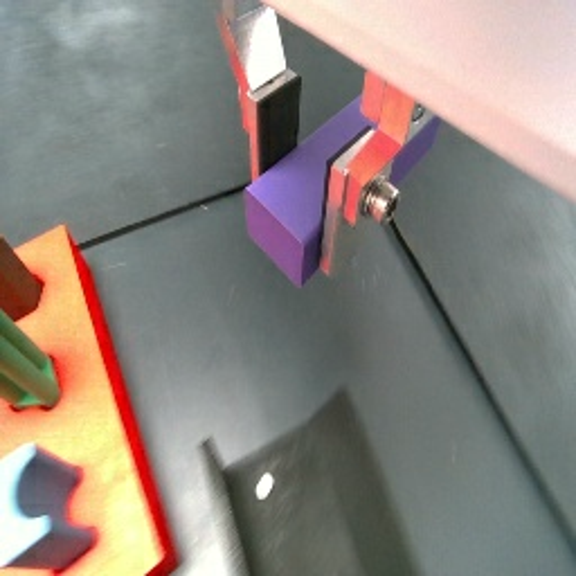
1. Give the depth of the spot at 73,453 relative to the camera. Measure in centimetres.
It's about 23.1 cm away.
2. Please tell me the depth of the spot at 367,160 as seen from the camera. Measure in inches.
About 4.3 in from the camera.
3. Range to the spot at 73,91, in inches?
Its depth is about 12.9 in.
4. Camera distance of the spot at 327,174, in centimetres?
I'd say 11.4 cm.
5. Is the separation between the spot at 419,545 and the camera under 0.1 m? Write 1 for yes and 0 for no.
0
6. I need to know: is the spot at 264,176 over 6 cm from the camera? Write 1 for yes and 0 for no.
1
